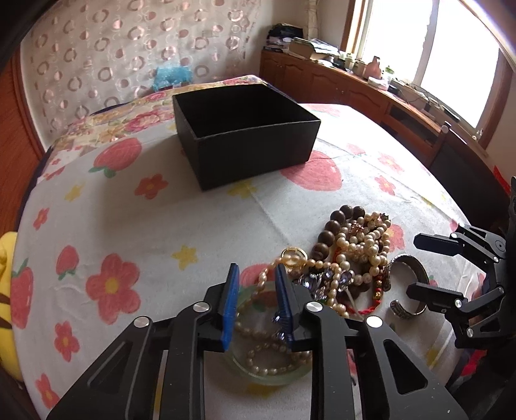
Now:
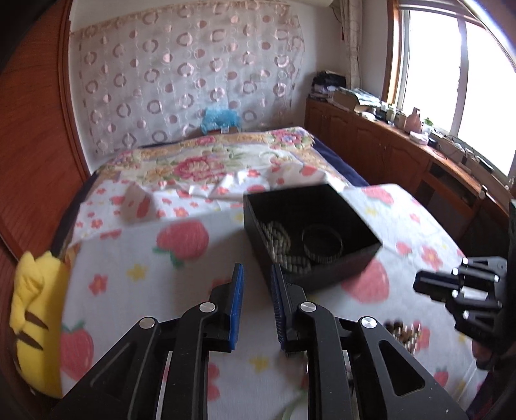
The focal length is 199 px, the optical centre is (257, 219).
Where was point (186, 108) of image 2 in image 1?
[137, 71]
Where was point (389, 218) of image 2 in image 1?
[337, 126]
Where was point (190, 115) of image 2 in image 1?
[142, 76]
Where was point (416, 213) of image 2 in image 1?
[368, 126]
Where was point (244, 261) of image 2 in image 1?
[174, 158]
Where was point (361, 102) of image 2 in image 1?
[318, 50]
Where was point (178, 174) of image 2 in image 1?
[129, 130]
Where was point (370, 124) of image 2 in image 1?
[327, 70]
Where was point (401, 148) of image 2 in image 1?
[359, 92]
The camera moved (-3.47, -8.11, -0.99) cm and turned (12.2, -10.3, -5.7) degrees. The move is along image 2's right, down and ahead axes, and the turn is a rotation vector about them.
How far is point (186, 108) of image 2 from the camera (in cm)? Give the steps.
Match in image 1: (137, 71)
Lens distortion: too large to triangulate
Depth ≈ 161.1 cm
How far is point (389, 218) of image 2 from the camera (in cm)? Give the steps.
Match in image 1: (337, 126)
Lens distortion: too large to triangulate
Depth ≈ 30.6 cm
